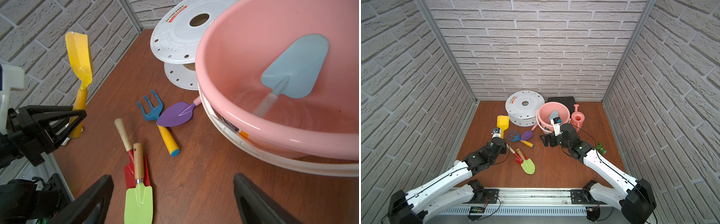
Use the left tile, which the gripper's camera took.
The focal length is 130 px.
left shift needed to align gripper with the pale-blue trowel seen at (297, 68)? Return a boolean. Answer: False
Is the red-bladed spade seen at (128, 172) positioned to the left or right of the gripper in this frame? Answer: Left.
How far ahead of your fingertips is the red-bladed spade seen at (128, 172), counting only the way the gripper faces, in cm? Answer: 16.1 cm.
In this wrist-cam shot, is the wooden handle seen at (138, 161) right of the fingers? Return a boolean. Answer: False
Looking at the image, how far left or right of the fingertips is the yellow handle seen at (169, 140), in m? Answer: 0.013 m left.
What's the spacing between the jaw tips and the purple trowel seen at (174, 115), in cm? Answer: 25.9 cm.
